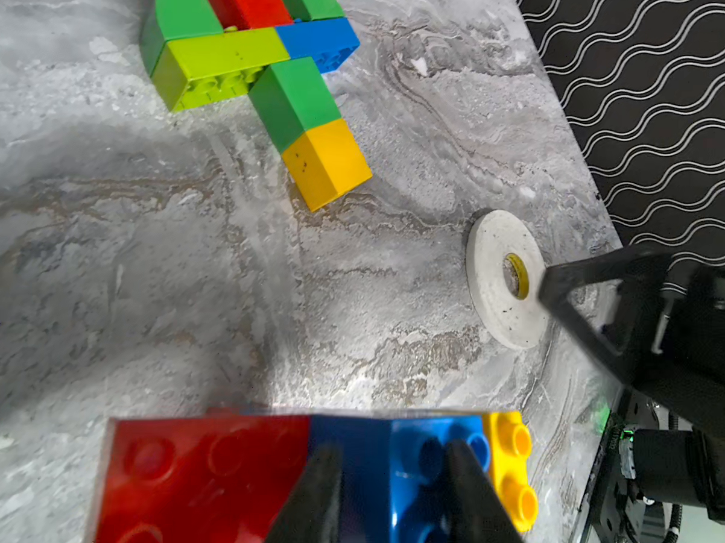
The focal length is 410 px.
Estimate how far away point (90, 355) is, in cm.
16.4
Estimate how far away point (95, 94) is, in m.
0.188
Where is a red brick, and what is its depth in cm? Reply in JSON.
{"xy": [194, 498], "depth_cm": 9.6}
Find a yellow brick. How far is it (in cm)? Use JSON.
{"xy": [510, 466], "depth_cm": 12.2}
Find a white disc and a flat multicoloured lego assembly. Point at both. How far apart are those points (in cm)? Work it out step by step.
White disc: pixel (505, 278), depth ~ 37.1 cm
Flat multicoloured lego assembly: pixel (257, 66), depth ~ 22.2 cm
Offset in the image plane ~ 21.4 cm
Depth offset = 37.1 - 22.2 = 14.9 cm
Distance = sqrt(offset in the image plane**2 + depth offset**2) = sqrt(21.4**2 + 14.9**2) = 26.1 cm
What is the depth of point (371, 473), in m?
0.090
